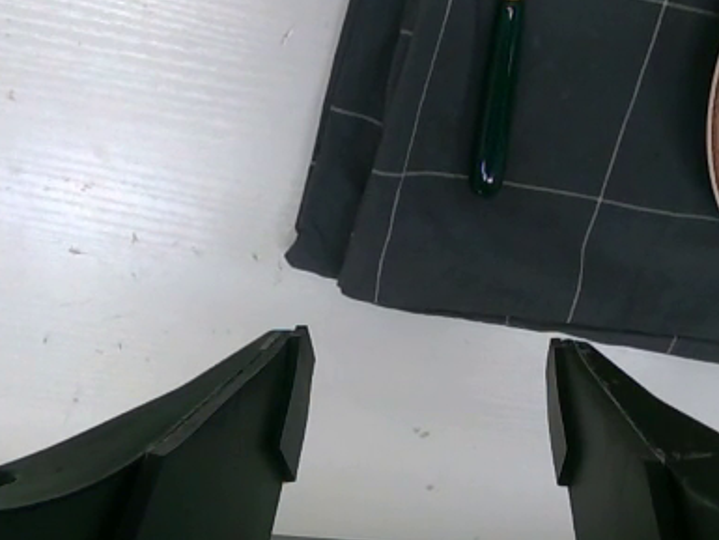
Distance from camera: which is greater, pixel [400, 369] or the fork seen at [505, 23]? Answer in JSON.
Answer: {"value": "pixel [400, 369]"}
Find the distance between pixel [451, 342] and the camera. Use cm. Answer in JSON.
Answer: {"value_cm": 36.3}
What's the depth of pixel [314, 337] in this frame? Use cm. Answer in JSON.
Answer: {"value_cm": 35.9}
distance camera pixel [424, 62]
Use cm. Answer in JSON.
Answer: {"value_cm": 28.6}
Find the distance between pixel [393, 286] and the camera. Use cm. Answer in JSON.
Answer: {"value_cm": 33.1}
